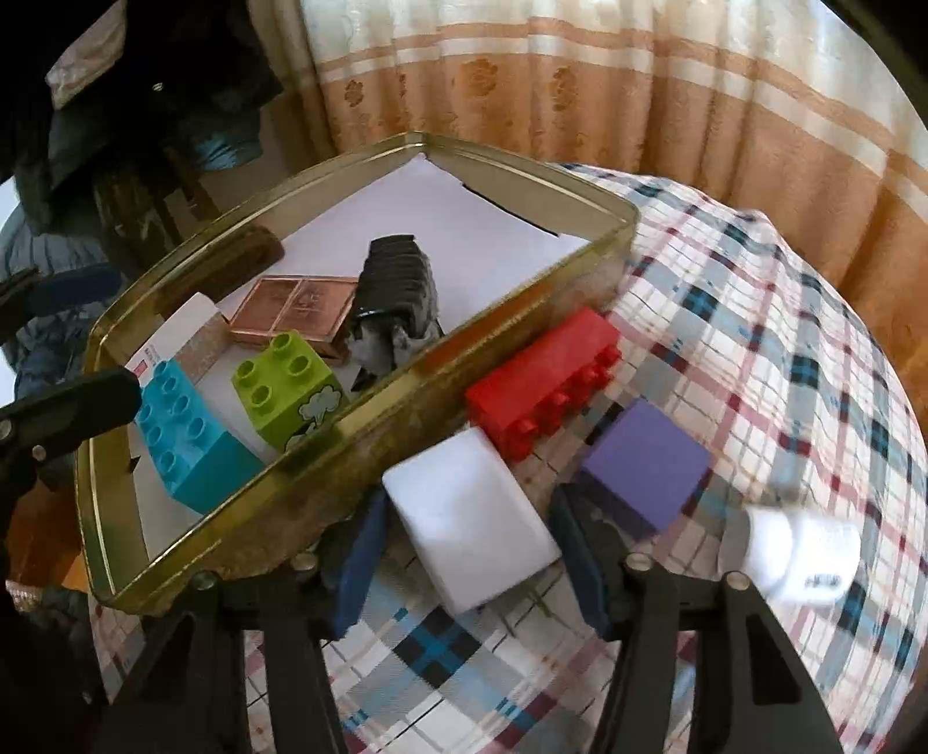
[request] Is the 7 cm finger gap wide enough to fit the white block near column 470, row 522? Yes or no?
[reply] yes
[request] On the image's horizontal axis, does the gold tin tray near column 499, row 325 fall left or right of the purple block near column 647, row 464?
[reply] left
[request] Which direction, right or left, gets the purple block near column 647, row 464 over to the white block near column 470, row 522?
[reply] left
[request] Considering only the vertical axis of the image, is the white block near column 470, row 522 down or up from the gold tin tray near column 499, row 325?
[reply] down
